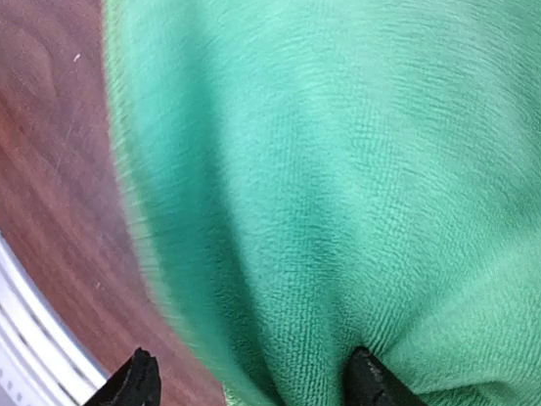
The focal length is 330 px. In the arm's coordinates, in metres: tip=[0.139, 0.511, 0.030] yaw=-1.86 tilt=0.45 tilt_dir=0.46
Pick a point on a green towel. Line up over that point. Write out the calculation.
Green towel: pixel (334, 124)
Spot straight below the gripper: (251, 368)
Offset right in the picture ≈ 0.022 m
Offset up in the picture ≈ 0.071 m
Picture right, in the arm's axes = (cos(yaw), sin(yaw)) = (cos(-1.86), sin(-1.86)) = (-0.285, -0.958)
Picture up, in the arm's axes = (-sin(yaw), cos(yaw)) = (0.958, -0.285)
Move = offset right × picture right + offset up × picture up = 0.022 × (-0.285, -0.958) + 0.071 × (0.958, -0.285) = (0.062, -0.041) m
Target = tip + move = (0.139, 0.511) + (0.062, -0.041) = (0.201, 0.470) m
Length of the move = √(0.062² + (-0.041)²) = 0.074 m
Already lined up (within 0.02 m)? 0.074 ≥ 0.02, so no
